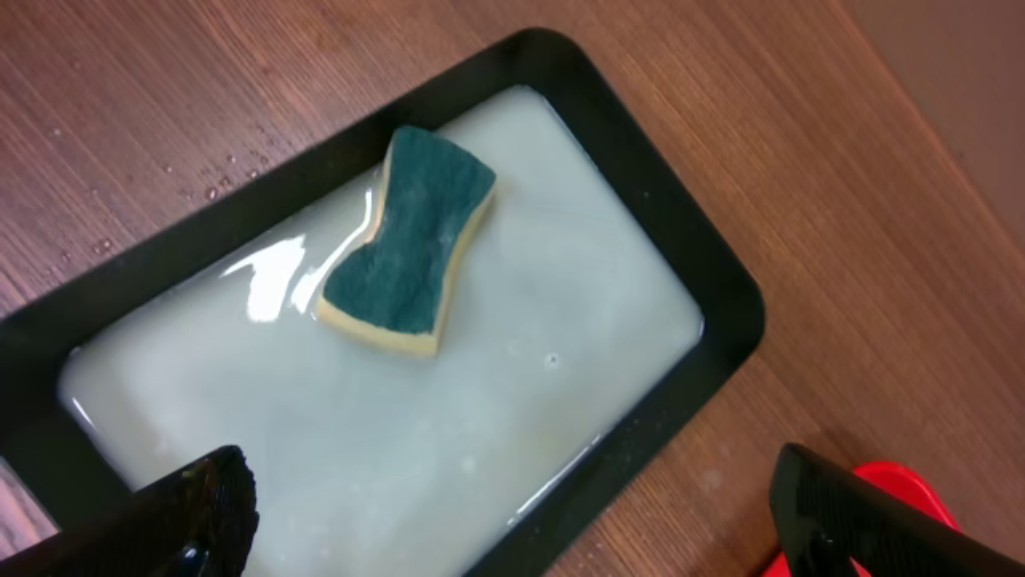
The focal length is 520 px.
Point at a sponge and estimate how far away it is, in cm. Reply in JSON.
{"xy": [386, 294], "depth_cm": 21.2}
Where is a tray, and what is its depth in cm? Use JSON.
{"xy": [535, 61], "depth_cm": 26.8}
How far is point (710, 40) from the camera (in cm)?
33.5
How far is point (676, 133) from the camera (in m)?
0.312
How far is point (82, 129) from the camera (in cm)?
21.8
